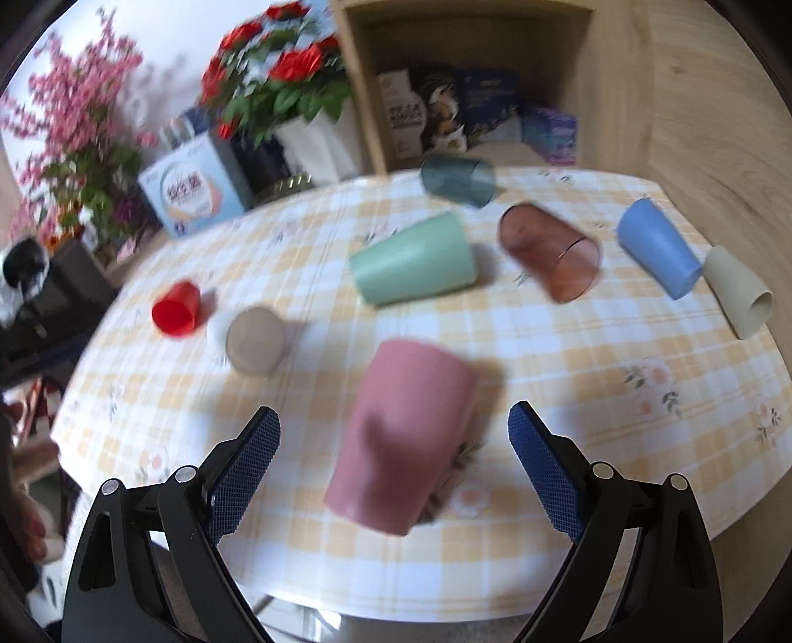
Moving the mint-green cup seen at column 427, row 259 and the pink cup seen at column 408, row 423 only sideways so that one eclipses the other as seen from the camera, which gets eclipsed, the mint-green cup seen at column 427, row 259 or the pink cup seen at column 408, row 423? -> the mint-green cup
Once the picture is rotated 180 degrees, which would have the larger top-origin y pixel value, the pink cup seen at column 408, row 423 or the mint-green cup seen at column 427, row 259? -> the mint-green cup
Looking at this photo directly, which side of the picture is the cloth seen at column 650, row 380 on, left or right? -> right
